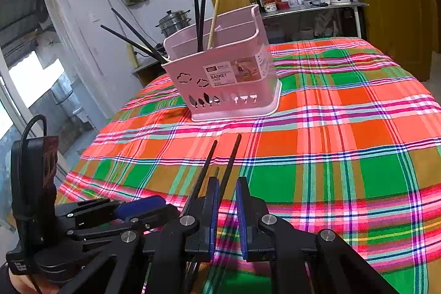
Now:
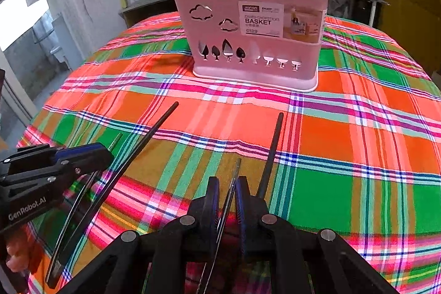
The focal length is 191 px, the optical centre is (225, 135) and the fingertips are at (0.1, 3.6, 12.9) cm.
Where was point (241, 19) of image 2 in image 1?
[208, 77]
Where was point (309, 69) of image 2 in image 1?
[264, 98]
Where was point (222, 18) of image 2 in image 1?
[197, 79]
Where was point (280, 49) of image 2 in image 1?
[239, 90]
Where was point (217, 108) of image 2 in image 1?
[206, 140]
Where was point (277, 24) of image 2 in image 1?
[230, 75]
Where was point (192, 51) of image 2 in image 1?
[187, 104]
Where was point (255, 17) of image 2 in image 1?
[216, 74]
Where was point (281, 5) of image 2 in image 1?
[228, 61]
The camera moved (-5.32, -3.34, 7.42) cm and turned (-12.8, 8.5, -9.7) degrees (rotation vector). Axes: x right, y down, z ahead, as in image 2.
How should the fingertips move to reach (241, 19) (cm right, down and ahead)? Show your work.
Same point in image 1: (208, 77)
Lens distortion: too large to triangulate
Depth ≈ 14.5 cm
Right of the camera ≈ 1.4 cm
Down from the camera ≈ -10.2 cm
From the fingertips = (right, down, depth) - fingertips = (1.4, -10.2, 14.5) - (0.1, 3.6, 12.9) = (1.3, -13.8, 1.6) cm
Between the fingers? no
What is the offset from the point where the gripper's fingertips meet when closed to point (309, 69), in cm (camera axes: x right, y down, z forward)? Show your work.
Same point in image 1: (264, 98)
Lens distortion: too large to triangulate
Depth ≈ 16.5 cm
Right of the camera ≈ 8.1 cm
Down from the camera ≈ -6.4 cm
From the fingertips = (right, down, depth) - fingertips = (8.1, -6.4, 16.5) - (0.1, 3.6, 12.9) = (8.0, -10.0, 3.6) cm
Between the fingers? no
